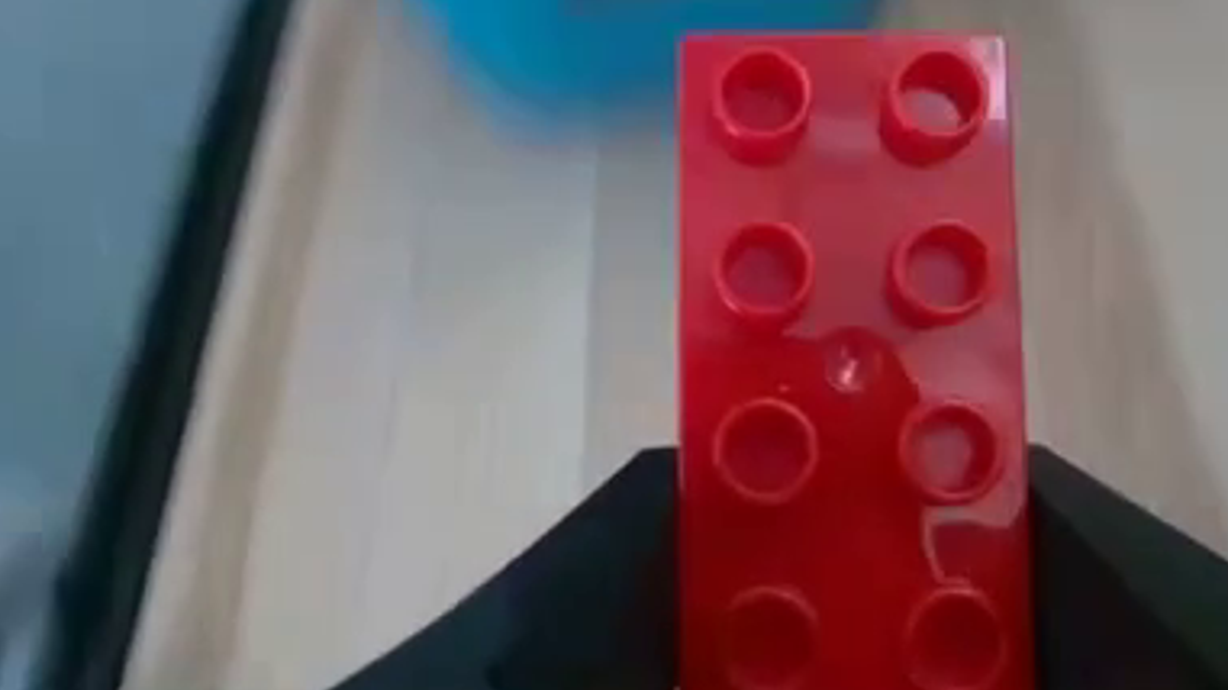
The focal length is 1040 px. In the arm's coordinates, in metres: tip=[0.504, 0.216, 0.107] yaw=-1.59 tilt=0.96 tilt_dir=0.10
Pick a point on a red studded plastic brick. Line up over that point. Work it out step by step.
Red studded plastic brick: pixel (852, 552)
Where the gripper would land: (829, 495)
Offset right in the image ≈ 0.002 m
Offset up in the image ≈ -0.012 m
Image right, in the arm's axes = (cos(yaw), sin(yaw)) = (cos(-1.59), sin(-1.59)) = (-0.019, -1.000)
Image up, in the arm's axes = (-sin(yaw), cos(yaw)) = (1.000, -0.019)
Move = offset right × image right + offset up × image up = 0.002 × (-0.019, -1.000) + (-0.012) × (1.000, -0.019) = (-0.012, -0.002) m
Target = tip + move = (0.504, 0.216) + (-0.012, -0.002) = (0.492, 0.214) m
Length of the move = √((-0.012)² + (-0.002)²) = 0.012 m
Lined up before moving (within 0.02 m)? 0.012 < 0.02, so yes
